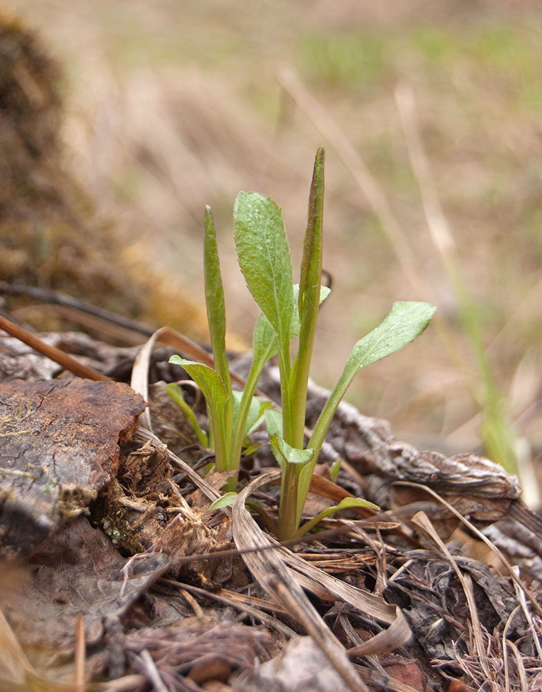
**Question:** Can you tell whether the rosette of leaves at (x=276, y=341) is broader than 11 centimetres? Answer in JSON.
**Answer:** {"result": false}

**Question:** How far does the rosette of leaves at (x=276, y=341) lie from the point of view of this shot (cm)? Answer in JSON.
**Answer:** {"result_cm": 16.9}

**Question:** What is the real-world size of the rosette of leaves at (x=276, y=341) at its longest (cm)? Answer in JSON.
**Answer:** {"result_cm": 8.2}

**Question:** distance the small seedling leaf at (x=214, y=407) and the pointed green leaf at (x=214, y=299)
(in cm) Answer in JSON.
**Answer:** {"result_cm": 2.3}

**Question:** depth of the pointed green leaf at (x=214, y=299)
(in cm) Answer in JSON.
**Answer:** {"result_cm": 16.6}

